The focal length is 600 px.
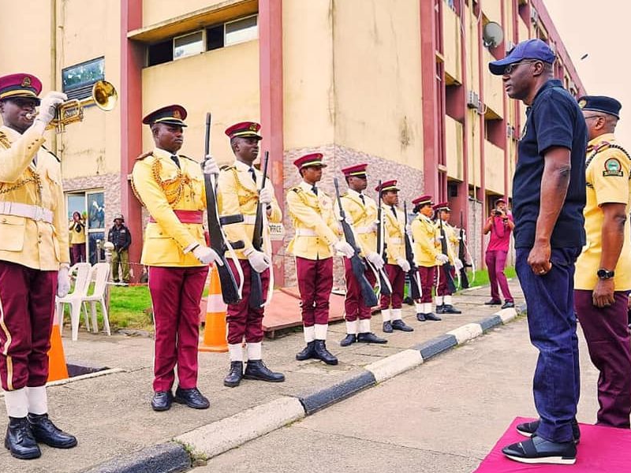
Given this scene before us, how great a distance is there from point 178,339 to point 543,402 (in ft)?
8.91

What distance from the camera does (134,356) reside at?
6622 mm

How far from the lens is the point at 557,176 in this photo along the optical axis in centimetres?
313

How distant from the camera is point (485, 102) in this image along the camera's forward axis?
2343 cm

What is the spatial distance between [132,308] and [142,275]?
4.07m

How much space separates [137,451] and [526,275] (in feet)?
8.14

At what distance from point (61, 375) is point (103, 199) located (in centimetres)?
1235

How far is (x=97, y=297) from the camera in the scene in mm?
8275

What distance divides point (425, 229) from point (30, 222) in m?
7.57

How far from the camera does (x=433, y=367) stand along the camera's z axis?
21.7 feet

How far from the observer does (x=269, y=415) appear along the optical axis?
4459 millimetres

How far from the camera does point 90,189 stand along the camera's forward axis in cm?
1738

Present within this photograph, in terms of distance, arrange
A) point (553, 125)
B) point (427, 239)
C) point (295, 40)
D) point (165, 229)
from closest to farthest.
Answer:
point (553, 125)
point (165, 229)
point (427, 239)
point (295, 40)

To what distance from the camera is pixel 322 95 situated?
41.8 feet

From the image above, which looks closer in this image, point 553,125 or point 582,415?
point 553,125

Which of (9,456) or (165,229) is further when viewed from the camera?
(165,229)

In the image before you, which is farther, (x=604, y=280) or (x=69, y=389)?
(x=69, y=389)

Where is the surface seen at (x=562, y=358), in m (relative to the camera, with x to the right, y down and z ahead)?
(1.29, 0.64, 3.18)

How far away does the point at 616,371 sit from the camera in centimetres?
368

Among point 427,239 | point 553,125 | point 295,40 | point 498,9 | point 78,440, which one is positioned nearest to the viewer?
point 553,125

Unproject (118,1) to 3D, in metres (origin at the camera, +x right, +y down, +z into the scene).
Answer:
(-5.45, -6.52, 16.37)

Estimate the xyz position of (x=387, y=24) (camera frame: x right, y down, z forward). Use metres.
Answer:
(1.82, -5.38, 15.20)

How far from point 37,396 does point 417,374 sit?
384cm
